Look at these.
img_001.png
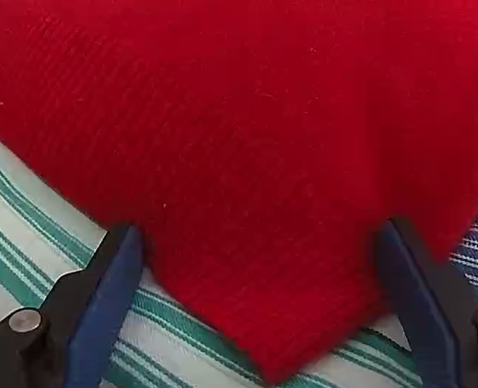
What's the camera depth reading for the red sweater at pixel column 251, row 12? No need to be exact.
about 13 cm
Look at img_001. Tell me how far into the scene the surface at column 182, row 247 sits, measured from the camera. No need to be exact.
about 12 cm
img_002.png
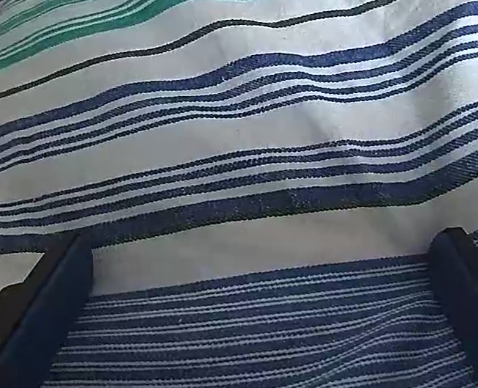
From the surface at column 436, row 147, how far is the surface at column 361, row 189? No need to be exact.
about 2 cm
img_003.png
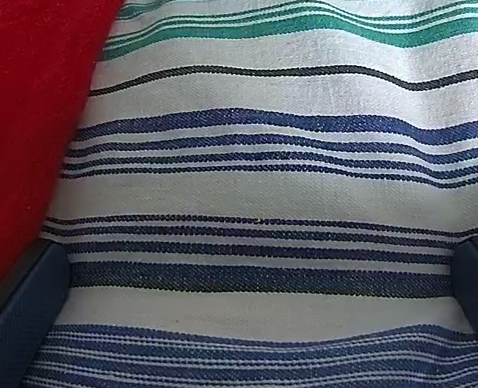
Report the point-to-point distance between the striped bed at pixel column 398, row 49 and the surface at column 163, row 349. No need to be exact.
about 10 cm
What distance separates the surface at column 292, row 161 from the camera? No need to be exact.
about 11 cm
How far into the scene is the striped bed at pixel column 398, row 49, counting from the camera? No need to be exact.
about 12 cm
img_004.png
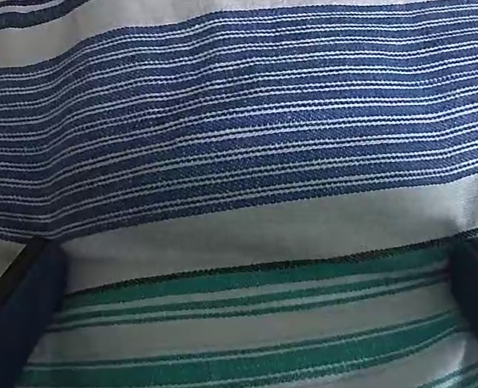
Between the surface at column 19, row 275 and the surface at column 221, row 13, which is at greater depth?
the surface at column 221, row 13
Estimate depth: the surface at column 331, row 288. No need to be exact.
about 9 cm
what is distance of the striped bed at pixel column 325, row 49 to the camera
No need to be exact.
about 11 cm
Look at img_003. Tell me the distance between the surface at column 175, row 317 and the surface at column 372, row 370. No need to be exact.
about 4 cm
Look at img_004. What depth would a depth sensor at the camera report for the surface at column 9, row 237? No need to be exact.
about 10 cm
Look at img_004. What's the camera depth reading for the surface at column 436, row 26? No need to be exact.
about 11 cm
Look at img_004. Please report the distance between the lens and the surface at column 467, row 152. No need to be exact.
about 9 cm
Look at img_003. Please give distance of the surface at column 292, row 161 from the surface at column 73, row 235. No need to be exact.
about 6 cm
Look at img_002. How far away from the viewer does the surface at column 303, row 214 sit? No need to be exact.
about 10 cm
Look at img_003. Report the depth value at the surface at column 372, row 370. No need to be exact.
about 8 cm
